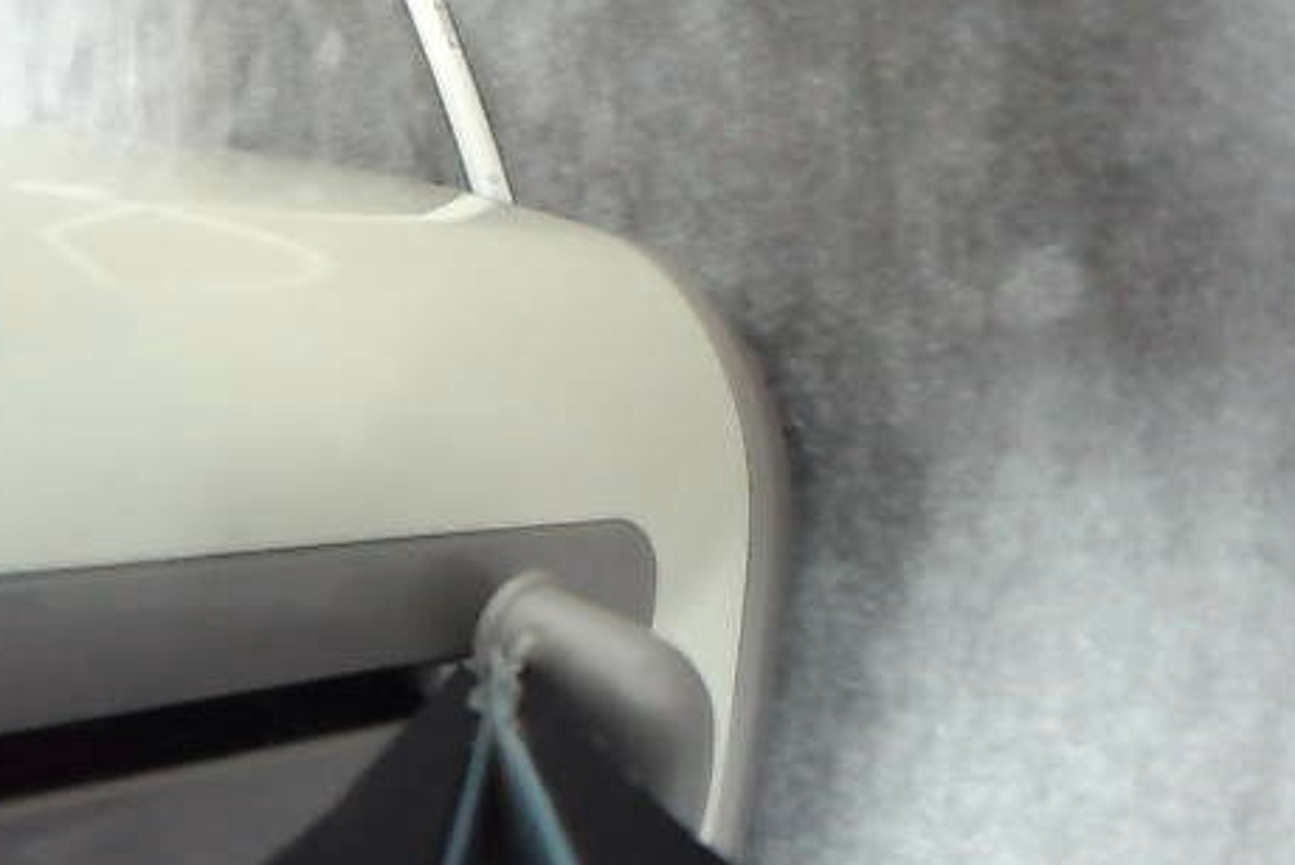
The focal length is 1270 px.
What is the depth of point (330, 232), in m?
0.158
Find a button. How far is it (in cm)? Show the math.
Pixel: (589, 652)
Endpoints: (496, 594), (719, 767)
Size in pixels = sqrt((719 - 496)^2 + (767 - 594)^2) = 282 px
Real size: about 3.1 cm
Distance = focal length * real size / size in pixels = 1270 * 3.1 / 282 = 14.0 cm
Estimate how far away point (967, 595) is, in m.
0.183
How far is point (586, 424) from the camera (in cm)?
16.1
